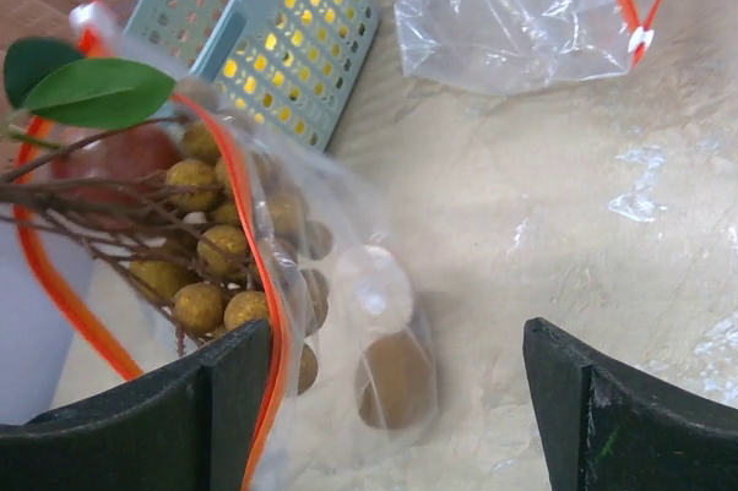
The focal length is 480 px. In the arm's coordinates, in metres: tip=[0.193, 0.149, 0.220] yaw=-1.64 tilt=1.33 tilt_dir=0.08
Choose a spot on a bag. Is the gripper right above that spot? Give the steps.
Bag: at (486, 36)
Spot straight below the gripper: (570, 408)
Gap right in the picture ≈ -0.007 m
Gap up in the picture ≈ 0.272 m
Picture right, in the arm's axes = (cos(yaw), sin(yaw)) = (cos(-1.64), sin(-1.64)) = (-0.069, -0.998)
Picture up, in the arm's axes = (-sin(yaw), cos(yaw)) = (0.998, -0.069)
Move = gap right * picture right + gap up * picture up = -0.007 * (-0.069, -0.998) + 0.272 * (0.998, -0.069) = (0.272, -0.012) m
New position = tip + move = (0.193, 0.149) + (0.272, -0.012) = (0.465, 0.137) m
Length of the move = sqrt(0.272^2 + (-0.012)^2) = 0.272 m
Lined up (within 0.02 m)? 0.272 >= 0.02, so no
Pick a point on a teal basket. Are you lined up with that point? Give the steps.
Teal basket: at (282, 44)
Spot straight below the gripper: (570, 408)
Gap right in the picture ≈ -0.177 m
Gap up in the picture ≈ 0.318 m
Picture right, in the arm's axes = (cos(yaw), sin(yaw)) = (cos(-1.64), sin(-1.64)) = (-0.069, -0.998)
Picture up, in the arm's axes = (-sin(yaw), cos(yaw)) = (0.998, -0.069)
Move = gap right * picture right + gap up * picture up = -0.177 * (-0.069, -0.998) + 0.318 * (0.998, -0.069) = (0.330, 0.155) m
New position = tip + move = (0.193, 0.149) + (0.330, 0.155) = (0.523, 0.304) m
Length of the move = sqrt(0.330^2 + 0.155^2) = 0.365 m
Lined up (within 0.02 m)? 0.365 >= 0.02, so no
